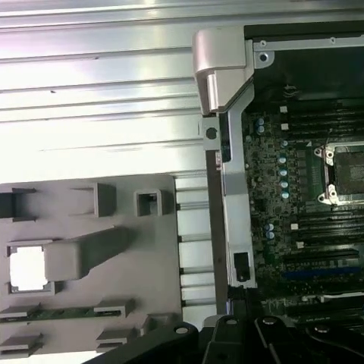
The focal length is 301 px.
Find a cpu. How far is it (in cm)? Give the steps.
Location: (27, 267)
Opposite edges: (27, 246), (29, 290)
Size in the image = √((29 - 27)² + (290 - 246)²) = 44 px
Actual size ≈ 5.1 cm
Depth = focal length · actual size / size in the image = 301 · 5.1 / 44 = 34.9 cm
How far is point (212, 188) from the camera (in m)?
0.357
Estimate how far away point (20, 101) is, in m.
0.374
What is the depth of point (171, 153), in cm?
37.5
